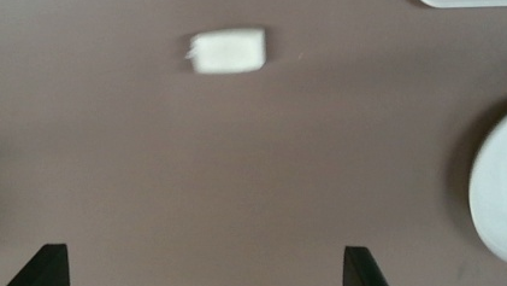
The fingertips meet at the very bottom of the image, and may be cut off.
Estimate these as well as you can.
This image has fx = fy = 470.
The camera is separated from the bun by 16.5 inches.
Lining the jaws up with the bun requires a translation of 0.2 inches to the right and 3.2 inches up.
